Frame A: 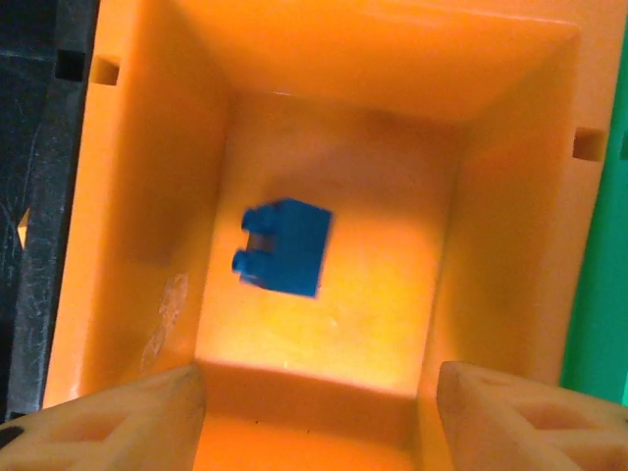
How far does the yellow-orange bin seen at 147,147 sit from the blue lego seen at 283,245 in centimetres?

5.3 centimetres

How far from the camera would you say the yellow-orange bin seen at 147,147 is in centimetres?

10.0 centimetres

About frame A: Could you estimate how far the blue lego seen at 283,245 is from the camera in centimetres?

13.2 centimetres

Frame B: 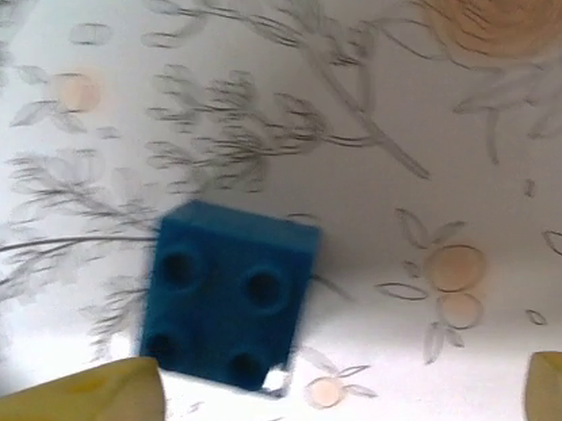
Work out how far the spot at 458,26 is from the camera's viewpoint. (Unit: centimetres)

10.5 centimetres

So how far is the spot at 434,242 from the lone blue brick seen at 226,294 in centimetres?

4.6 centimetres

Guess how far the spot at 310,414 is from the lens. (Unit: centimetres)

12.8 centimetres

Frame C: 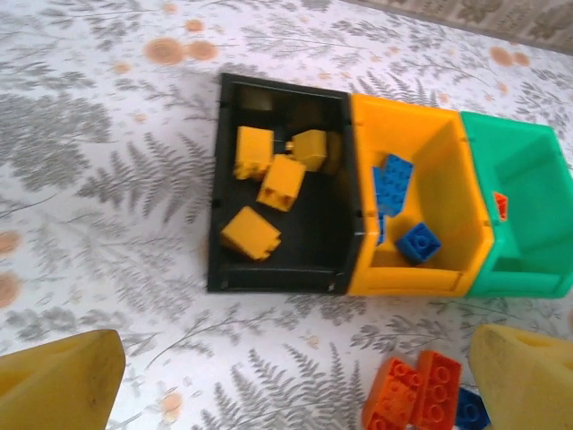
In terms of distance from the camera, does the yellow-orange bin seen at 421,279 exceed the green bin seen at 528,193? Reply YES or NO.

NO

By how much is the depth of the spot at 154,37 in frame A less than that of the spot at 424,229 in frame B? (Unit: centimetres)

2.2 centimetres

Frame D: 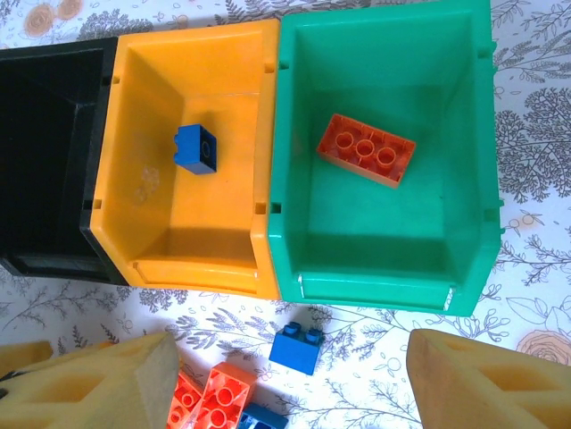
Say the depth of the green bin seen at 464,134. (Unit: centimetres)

20.4 centimetres

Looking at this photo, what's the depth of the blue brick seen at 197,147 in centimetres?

26.8 centimetres

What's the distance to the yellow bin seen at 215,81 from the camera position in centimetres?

28.1 centimetres

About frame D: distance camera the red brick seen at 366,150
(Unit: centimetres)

25.3 centimetres

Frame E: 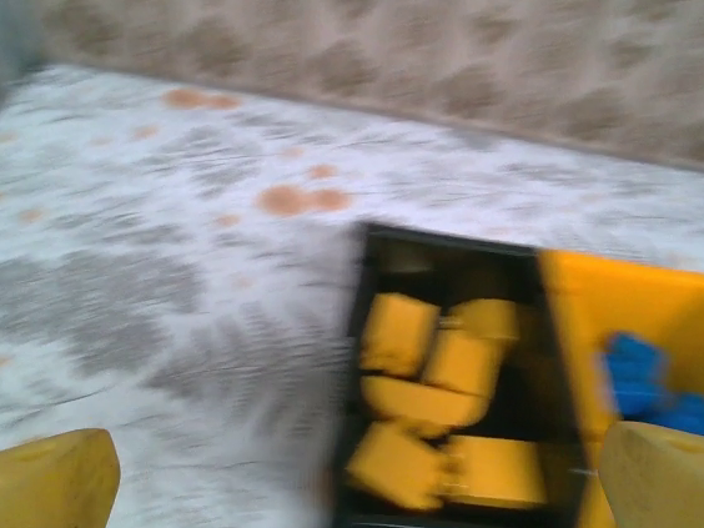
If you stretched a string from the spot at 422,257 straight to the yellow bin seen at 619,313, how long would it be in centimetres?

14.6 centimetres

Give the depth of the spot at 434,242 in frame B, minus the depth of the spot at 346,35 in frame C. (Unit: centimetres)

-35.8 centimetres

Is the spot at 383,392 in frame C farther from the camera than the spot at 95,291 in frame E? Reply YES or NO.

NO

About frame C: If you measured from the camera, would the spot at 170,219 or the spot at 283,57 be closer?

the spot at 170,219

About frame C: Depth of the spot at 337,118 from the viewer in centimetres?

32.5 centimetres

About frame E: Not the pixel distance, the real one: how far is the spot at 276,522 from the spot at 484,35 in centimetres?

47.1 centimetres

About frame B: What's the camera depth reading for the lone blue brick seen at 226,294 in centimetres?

10.4 centimetres

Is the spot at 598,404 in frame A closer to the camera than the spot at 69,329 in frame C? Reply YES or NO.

YES

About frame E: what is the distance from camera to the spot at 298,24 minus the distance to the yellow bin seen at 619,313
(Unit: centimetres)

16.7 centimetres

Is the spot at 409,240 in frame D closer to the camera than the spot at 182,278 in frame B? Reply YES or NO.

NO

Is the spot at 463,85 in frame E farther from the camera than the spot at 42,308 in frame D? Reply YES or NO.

YES

